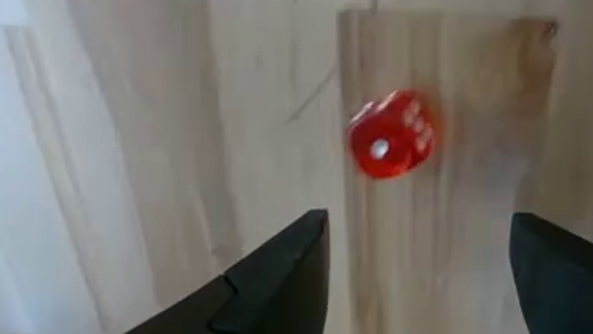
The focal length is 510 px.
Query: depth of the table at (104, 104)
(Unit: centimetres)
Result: 14.8
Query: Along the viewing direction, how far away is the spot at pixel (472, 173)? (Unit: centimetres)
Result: 10.7
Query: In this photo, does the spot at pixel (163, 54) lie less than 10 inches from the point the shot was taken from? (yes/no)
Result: Yes
